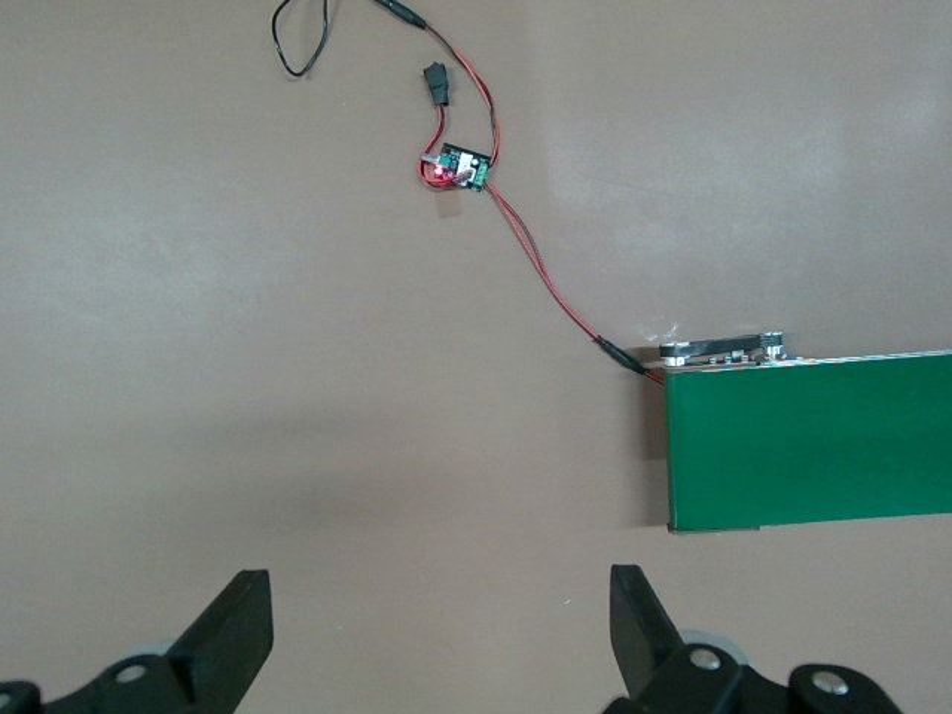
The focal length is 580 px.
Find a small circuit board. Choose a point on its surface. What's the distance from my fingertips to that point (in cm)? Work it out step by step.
Where the fingertips would meet: pixel (444, 581), depth: about 16.4 cm
Small circuit board: pixel (457, 159), depth: about 56.0 cm
Ahead = object depth - fingertip depth = 56.0 - 16.4 = 39.6 cm
Right of the fingertips: about -1.2 cm
Down from the fingertips: about -26.0 cm
Total distance = sqrt(ahead^2 + right^2 + down^2) = sqrt(39.6^2 + (-1.2)^2 + (-26.0)^2) = 47.4 cm
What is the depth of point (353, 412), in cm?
60.3
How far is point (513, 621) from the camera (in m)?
0.623
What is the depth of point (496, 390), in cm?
59.5
